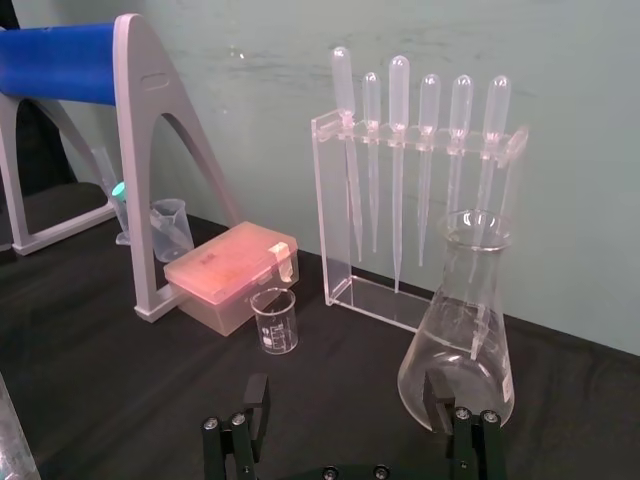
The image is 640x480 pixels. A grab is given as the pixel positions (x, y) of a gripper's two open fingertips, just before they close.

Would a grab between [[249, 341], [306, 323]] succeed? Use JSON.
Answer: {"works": true}

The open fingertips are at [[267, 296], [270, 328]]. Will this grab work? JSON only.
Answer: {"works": false, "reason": "finger_hits_object"}

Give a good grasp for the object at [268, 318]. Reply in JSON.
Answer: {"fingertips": [[241, 339], [314, 328]]}

